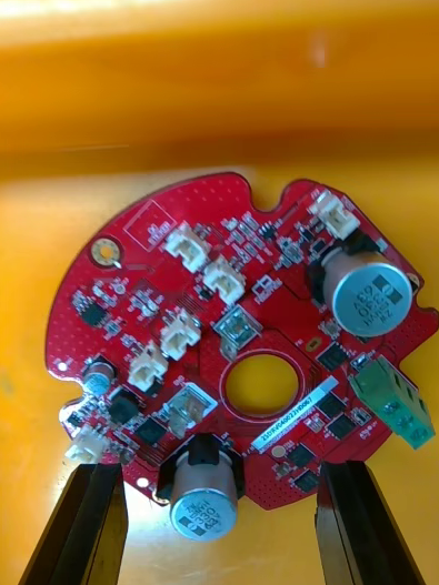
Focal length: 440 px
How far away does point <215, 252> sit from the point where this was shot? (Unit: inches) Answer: 3.8
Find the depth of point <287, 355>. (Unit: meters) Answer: 0.108
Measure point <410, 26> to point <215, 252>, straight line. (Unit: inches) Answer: 2.6
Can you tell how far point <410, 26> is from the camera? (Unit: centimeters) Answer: 9.1
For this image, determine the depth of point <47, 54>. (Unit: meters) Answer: 0.099
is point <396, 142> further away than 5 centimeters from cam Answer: yes
